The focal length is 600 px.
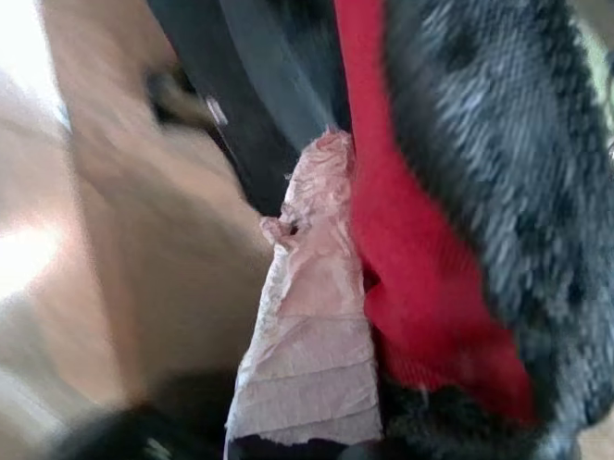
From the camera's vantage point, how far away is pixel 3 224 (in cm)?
92.4

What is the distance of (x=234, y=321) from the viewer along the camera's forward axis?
68.3 cm

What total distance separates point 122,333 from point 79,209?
0.638 ft

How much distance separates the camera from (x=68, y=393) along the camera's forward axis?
41.75 inches

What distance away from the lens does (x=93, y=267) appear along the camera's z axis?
814 mm

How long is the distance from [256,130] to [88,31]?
40.0 cm

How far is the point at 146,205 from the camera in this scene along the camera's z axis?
0.687 meters

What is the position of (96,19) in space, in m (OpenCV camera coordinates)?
(-0.214, -0.215, 0.601)

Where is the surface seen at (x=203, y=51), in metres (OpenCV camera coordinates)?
(-0.052, -0.090, 0.298)

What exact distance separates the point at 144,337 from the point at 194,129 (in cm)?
35.3

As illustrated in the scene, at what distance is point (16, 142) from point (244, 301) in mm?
394

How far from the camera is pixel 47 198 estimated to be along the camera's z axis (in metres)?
0.799

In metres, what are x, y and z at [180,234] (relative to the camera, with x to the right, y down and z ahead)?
(-0.140, 0.004, 0.672)

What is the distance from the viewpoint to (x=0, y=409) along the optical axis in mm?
1301

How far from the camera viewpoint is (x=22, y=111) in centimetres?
74.8

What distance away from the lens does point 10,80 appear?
73.4 centimetres

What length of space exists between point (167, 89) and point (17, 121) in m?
0.299
